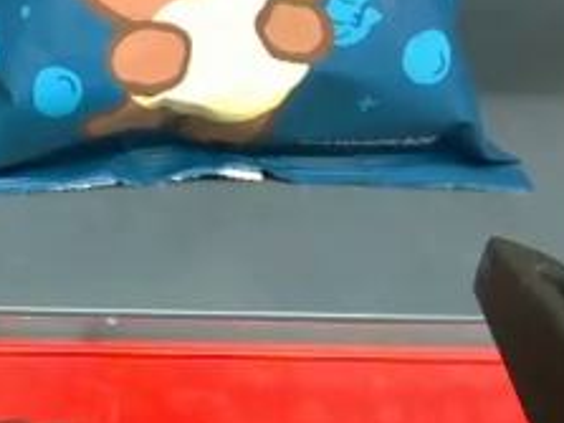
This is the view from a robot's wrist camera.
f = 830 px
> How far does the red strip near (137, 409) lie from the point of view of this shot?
Approximately 23.4 centimeters.
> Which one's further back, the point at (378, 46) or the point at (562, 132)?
The point at (562, 132).
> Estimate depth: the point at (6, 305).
Approximately 22.9 centimeters.
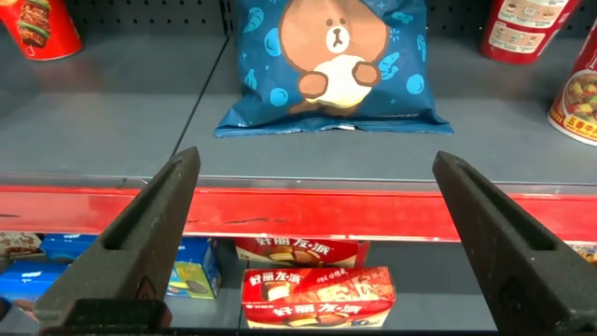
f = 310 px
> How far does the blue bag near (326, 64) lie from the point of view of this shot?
Approximately 24.6 centimeters.
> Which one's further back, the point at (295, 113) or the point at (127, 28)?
The point at (127, 28).
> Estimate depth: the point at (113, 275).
Approximately 6.7 centimeters.
